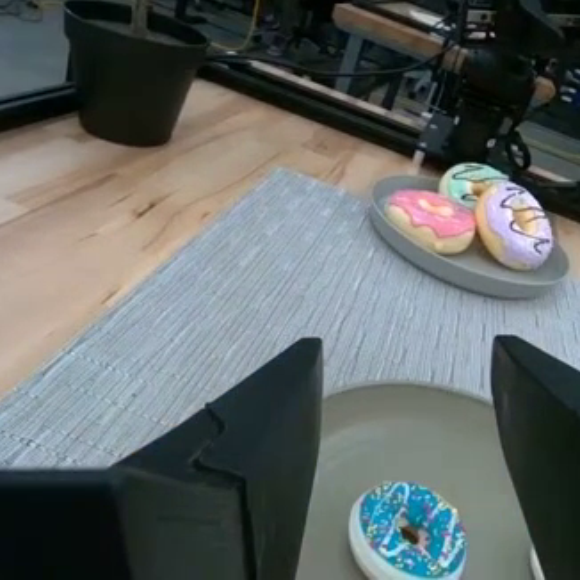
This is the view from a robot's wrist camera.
approach-axis distance from the gripper tips to the blue donut @ [410, 532] ... 8.8 cm
vertical error from the gripper's centerline to the blue donut @ [410, 532], wrist view ... Down by 12.8 cm
